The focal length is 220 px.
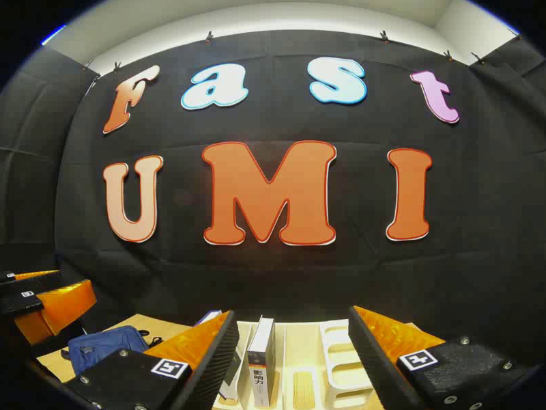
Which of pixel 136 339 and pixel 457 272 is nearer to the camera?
pixel 136 339

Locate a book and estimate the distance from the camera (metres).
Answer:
(263, 361), 0.258 metres

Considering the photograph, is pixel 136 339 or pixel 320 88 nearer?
pixel 136 339

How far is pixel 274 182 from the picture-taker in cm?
54.7

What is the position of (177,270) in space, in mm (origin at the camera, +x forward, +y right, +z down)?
(595, -294, 221)

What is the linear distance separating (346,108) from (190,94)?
0.484m

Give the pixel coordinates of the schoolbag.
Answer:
(108, 347)

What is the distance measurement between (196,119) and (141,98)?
30.5 centimetres

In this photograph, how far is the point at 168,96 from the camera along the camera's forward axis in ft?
1.942

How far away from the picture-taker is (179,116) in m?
0.581

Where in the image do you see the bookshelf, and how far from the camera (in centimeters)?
[342,367], 27.5 centimeters

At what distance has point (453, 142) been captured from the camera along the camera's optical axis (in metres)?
0.525

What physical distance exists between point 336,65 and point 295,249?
2.226 feet

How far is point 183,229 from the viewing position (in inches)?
22.77

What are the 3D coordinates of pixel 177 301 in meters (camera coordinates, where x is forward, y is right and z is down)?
(0.626, -0.330, 0.364)

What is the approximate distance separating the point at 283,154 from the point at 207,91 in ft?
1.153

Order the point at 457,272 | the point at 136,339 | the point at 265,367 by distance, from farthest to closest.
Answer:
1. the point at 457,272
2. the point at 136,339
3. the point at 265,367

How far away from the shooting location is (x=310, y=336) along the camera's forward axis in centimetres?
41.0

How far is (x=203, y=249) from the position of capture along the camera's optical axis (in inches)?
22.69

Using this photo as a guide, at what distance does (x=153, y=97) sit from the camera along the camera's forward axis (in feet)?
1.965
